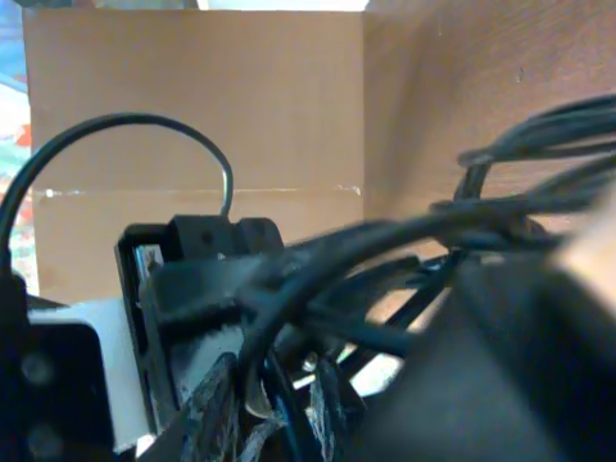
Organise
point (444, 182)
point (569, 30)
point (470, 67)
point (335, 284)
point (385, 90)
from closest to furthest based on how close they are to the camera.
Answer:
point (335, 284) → point (569, 30) → point (470, 67) → point (444, 182) → point (385, 90)

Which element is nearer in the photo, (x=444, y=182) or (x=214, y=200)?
(x=444, y=182)

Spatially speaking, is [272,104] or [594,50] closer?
[594,50]

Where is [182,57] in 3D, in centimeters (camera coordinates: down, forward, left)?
(-39.3, 91.9, 28.3)

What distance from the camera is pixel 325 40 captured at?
0.972m

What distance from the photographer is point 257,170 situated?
972mm

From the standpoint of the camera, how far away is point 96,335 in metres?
0.130

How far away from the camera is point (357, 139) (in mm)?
1005

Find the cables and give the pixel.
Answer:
(386, 244)

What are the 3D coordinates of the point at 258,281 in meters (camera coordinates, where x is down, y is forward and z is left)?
(0.015, 0.122, 0.015)

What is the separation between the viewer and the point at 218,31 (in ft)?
3.043

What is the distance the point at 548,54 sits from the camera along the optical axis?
15.98 inches

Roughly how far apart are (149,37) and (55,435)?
0.976 m

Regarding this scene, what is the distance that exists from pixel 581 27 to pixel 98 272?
94.7 cm

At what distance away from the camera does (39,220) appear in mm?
893

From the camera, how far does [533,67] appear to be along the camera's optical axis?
42.8 centimetres

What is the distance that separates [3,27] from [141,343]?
9.305 feet

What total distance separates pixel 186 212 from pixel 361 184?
0.419 m
